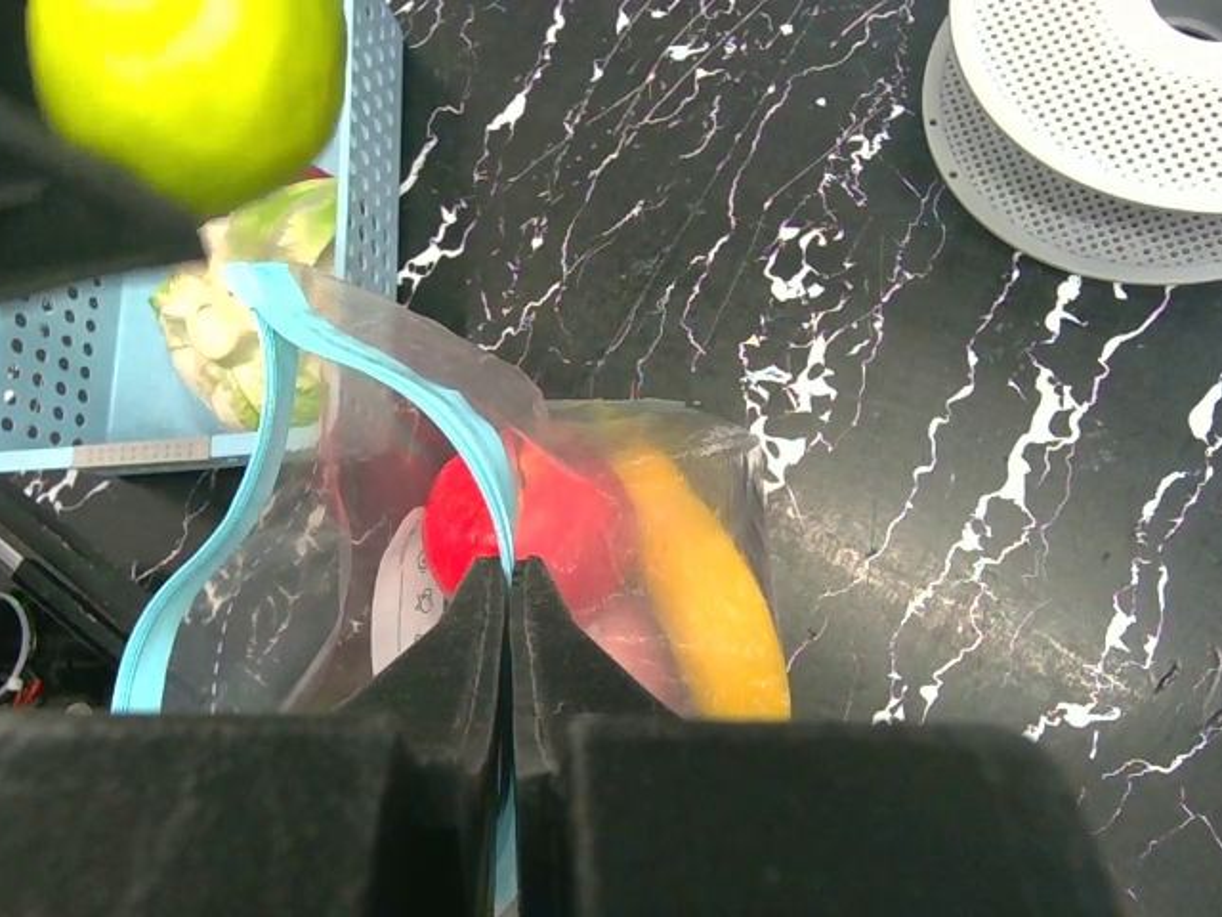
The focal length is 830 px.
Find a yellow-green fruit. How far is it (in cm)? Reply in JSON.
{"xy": [188, 86], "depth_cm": 17.2}
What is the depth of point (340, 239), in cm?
38.8
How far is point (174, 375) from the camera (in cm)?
49.8
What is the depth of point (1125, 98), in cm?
32.1
